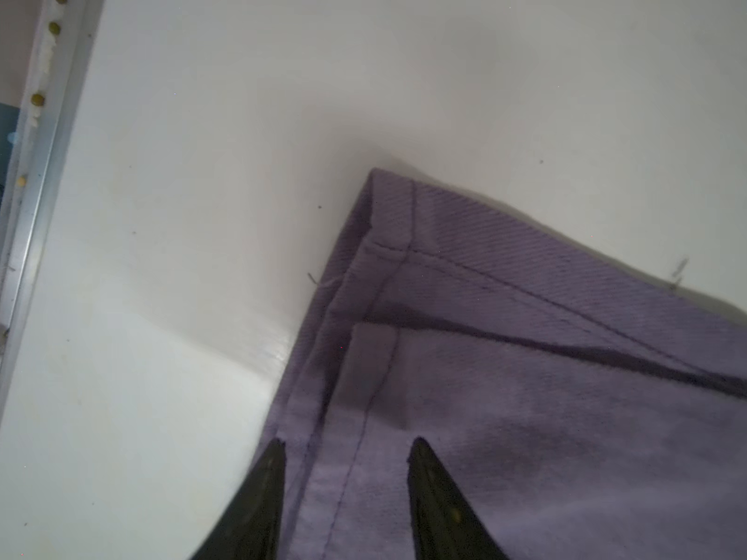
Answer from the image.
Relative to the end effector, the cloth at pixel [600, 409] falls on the right.
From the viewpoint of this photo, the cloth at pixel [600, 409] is 9.9cm away.
